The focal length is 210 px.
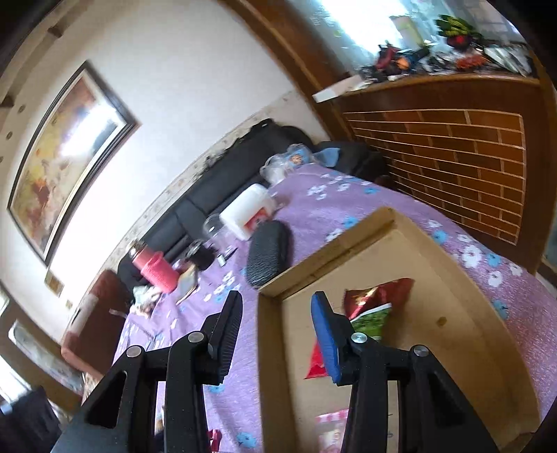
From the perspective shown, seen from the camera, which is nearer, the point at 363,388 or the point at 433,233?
the point at 363,388

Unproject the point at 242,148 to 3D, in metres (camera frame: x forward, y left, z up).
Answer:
(1.382, 0.229, 0.638)

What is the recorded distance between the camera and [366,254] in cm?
24.8

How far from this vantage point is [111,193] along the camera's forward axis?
1.367 meters

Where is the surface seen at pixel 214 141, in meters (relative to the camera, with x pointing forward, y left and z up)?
(1.464, 0.462, 0.755)

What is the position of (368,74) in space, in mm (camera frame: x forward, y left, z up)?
(773, -478, 854)

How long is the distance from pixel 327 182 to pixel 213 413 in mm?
461

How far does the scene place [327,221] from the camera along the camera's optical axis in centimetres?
34.6

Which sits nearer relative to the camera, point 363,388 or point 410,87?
point 363,388

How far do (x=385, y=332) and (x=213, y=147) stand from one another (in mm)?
1635

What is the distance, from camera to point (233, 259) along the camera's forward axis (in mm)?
468

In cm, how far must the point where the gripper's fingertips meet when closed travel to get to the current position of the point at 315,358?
9.8

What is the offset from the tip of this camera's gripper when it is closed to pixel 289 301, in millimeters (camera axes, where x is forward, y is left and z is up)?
(150, -18, -45)

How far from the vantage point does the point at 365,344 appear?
7.2 cm

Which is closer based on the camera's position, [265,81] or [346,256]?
[346,256]

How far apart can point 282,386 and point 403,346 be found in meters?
0.128

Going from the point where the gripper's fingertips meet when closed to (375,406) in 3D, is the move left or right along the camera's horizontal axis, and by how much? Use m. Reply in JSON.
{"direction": "right", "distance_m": 0.027}

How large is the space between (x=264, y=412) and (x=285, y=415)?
25 millimetres

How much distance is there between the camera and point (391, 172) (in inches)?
38.79

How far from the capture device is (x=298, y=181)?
53.7 centimetres

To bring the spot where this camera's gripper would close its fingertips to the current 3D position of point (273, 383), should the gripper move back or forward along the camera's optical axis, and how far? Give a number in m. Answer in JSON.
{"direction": "forward", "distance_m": 0.056}

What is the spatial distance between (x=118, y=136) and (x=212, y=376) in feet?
6.118

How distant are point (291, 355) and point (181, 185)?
161.2 centimetres

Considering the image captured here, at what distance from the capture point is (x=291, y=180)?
575 millimetres

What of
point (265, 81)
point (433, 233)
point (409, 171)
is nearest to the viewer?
point (433, 233)

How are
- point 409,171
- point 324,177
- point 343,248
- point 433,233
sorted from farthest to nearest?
point 409,171, point 324,177, point 343,248, point 433,233

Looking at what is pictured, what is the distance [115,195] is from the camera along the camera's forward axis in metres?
1.383
